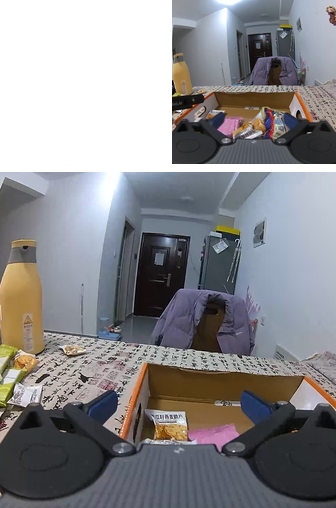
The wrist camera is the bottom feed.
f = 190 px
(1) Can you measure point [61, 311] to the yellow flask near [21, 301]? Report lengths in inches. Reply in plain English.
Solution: The Euclidean distance from point [61, 311] to the yellow flask near [21, 301] measures 99.5in.
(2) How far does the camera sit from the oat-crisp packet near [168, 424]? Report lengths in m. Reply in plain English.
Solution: In this image, the depth of the oat-crisp packet near [168, 424] is roughly 0.256m.
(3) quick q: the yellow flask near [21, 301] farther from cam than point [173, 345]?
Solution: No
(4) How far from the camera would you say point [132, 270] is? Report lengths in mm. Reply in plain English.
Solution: The camera sees point [132, 270] at a depth of 4152mm.
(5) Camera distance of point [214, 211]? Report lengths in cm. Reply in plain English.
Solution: Looking through the camera, point [214, 211] is about 340.8cm away.
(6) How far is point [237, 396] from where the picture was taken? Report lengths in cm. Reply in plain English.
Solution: Relative to the camera, point [237, 396] sits at a depth of 33.4cm.
